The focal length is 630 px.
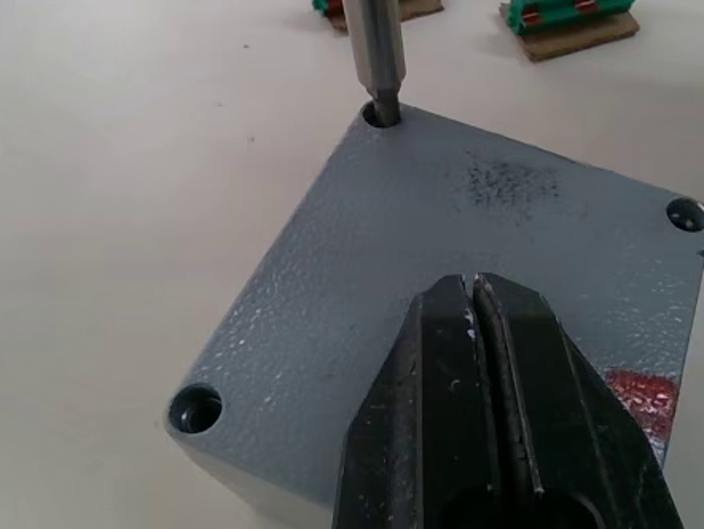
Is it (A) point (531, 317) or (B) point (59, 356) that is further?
(B) point (59, 356)

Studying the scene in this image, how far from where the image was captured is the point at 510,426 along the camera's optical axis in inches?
2.55

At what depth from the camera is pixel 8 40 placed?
0.235 m

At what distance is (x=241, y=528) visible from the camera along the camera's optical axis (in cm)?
14.0

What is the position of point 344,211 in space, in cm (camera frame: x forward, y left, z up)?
(11.7, 0.1, 1.0)

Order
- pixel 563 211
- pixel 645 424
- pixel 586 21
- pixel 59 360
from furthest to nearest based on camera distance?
1. pixel 586 21
2. pixel 59 360
3. pixel 563 211
4. pixel 645 424

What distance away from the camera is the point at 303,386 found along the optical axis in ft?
0.322

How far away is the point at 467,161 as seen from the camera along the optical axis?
0.394ft

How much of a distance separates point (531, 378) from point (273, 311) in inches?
2.00

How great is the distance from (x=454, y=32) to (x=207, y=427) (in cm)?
17.6

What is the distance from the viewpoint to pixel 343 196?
118 millimetres

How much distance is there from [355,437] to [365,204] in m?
0.058

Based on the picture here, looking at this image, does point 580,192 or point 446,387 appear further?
point 580,192

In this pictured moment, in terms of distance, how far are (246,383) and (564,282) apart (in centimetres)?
5.5

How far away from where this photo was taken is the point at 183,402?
3.90 inches

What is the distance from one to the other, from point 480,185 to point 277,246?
3.9 centimetres

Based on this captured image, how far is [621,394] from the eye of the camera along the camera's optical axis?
94mm

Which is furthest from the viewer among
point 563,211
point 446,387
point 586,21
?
point 586,21

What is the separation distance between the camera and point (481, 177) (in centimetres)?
11.8

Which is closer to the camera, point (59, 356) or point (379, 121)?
point (379, 121)

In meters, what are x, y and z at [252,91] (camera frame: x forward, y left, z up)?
(0.212, 0.033, 0.058)

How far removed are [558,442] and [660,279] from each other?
56 mm

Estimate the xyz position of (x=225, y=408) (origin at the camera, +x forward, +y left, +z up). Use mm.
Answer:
(97, 19, -22)
